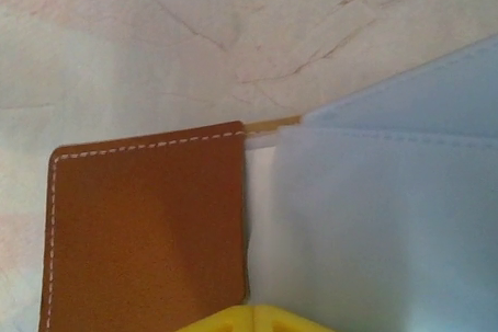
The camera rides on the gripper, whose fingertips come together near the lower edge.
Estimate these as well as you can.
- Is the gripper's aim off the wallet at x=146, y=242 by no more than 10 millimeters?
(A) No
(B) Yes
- (A)
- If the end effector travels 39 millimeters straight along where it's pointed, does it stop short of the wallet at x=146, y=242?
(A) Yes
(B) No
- (B)
